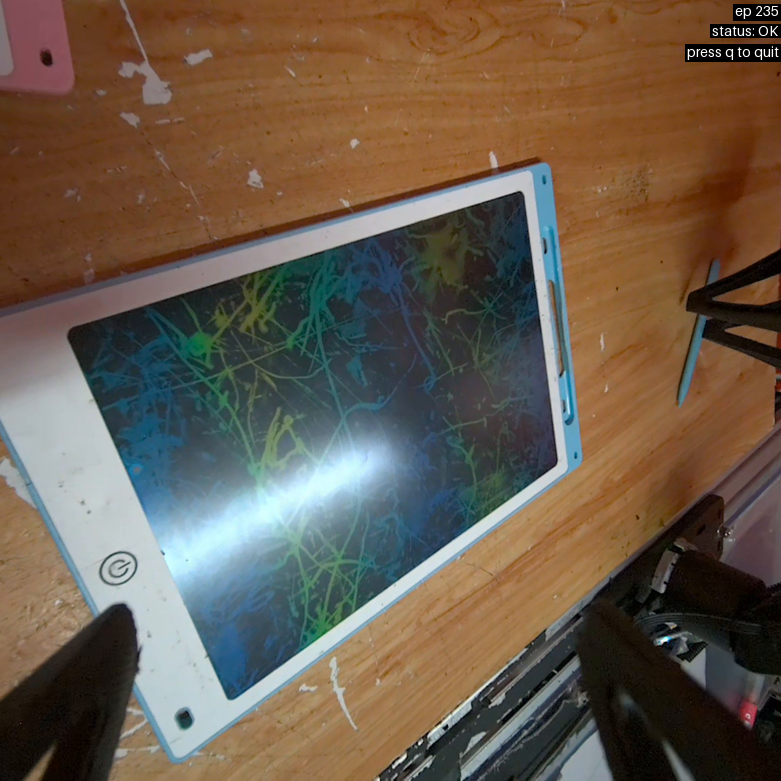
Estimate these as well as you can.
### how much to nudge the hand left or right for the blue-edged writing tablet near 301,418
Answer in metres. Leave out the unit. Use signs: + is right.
-0.025

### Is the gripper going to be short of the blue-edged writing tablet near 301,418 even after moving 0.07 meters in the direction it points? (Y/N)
Y

